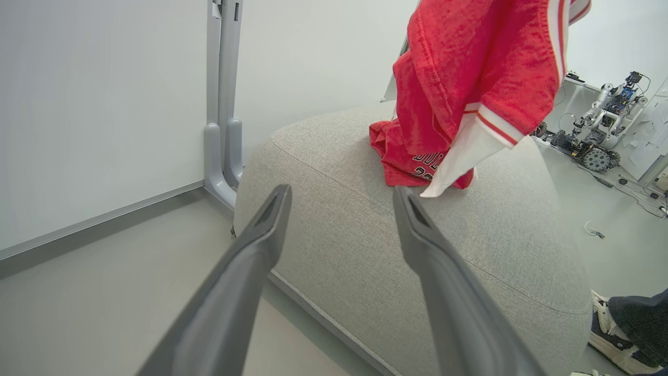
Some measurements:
How much distance lies between the clothing located at 469,78 and pixel 122,301, point to point?
They're about 64.3 cm apart.
between pixel 122,301 and the clothing located at 469,78 which is further from camera
Pixel 122,301 lies farther out.
what depth is pixel 121,267 at
The camera is 49.5 cm from pixel 121,267.
